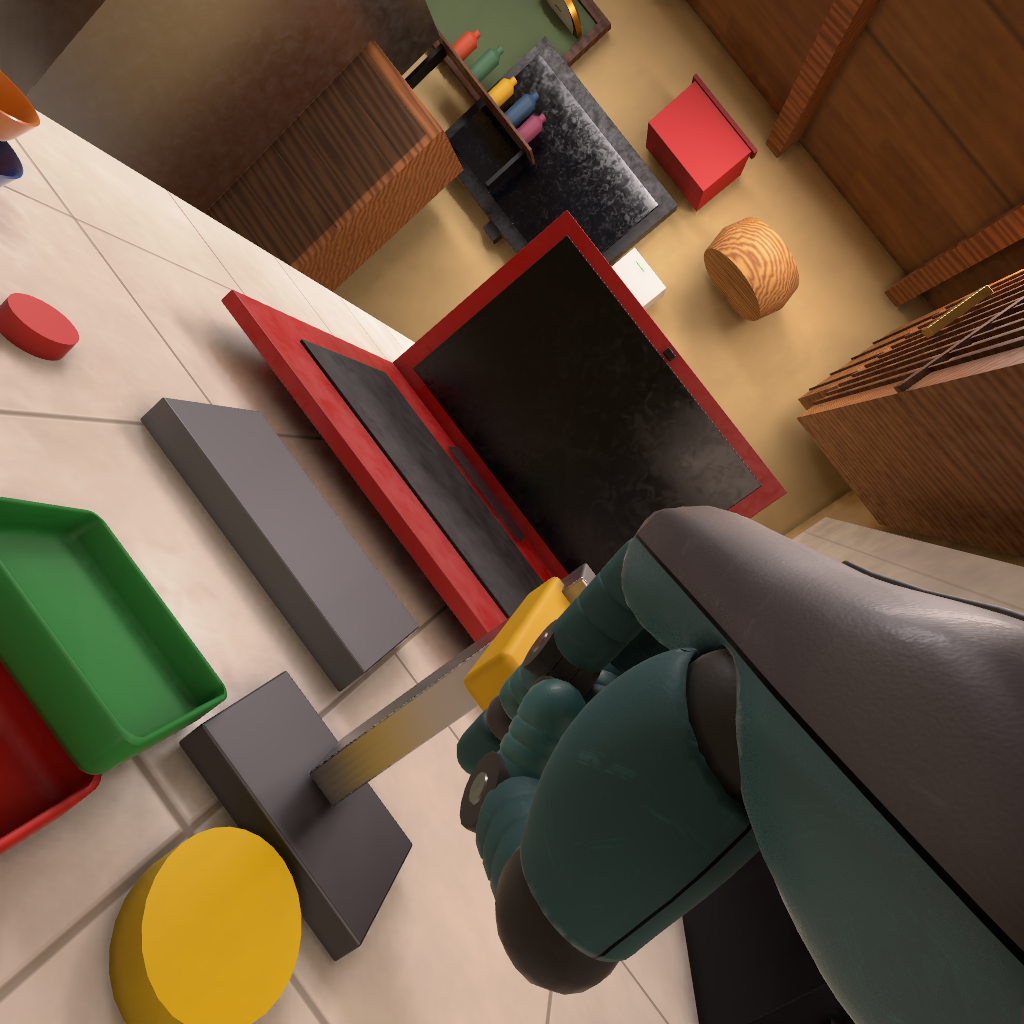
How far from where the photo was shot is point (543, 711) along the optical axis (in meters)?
0.127

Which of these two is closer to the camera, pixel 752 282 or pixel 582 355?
pixel 582 355

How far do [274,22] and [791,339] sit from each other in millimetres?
2787

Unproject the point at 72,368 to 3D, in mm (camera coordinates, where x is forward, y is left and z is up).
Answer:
(470, 367, 120)

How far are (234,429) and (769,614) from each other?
22.89 inches

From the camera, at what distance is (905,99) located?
7.313 feet

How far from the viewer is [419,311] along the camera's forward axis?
11.042ft

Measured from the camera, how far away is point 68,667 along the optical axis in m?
0.256

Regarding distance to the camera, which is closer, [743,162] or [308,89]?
[308,89]

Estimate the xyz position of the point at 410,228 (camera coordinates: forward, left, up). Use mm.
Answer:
(3332, 601, 1677)

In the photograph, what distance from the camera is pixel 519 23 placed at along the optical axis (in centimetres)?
307.2

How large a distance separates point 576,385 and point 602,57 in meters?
2.945

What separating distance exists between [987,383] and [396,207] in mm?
2657

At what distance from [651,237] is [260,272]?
8.566ft

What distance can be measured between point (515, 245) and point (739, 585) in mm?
3389

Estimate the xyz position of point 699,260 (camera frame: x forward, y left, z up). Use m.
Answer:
(3.073, -1.023, 1.372)

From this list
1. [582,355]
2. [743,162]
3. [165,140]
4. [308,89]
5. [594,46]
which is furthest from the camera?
[594,46]

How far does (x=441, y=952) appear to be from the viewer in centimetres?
40.2

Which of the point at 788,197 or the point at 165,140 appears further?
the point at 788,197

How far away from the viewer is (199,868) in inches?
11.07

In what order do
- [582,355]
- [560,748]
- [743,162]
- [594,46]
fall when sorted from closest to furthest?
[560,748], [582,355], [743,162], [594,46]

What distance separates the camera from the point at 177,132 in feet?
7.934

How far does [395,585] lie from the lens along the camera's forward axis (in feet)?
2.322
